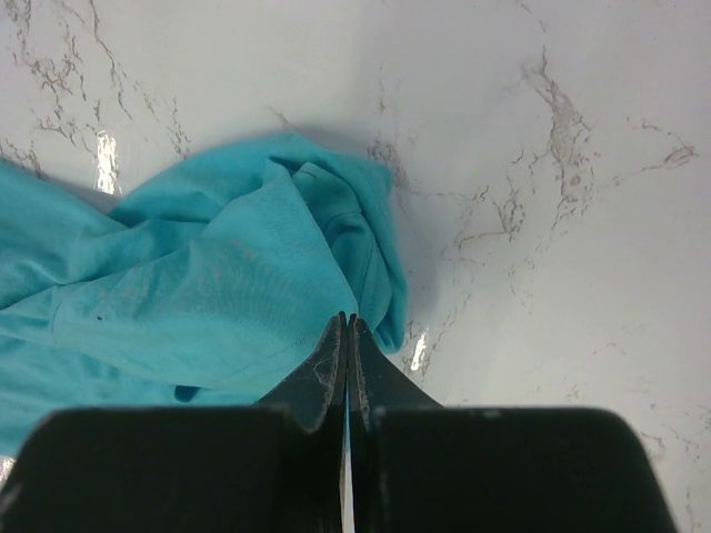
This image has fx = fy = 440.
Q1. How much distance separates the camera from the point at (361, 240)?
A1. The depth is 21.1 cm.

Q2. How much distance separates the camera from the point at (674, 224)?
A2. The depth is 19.6 cm.

Q3. How much distance separates the camera from the point at (19, 364)?
A3. The depth is 28.9 cm.

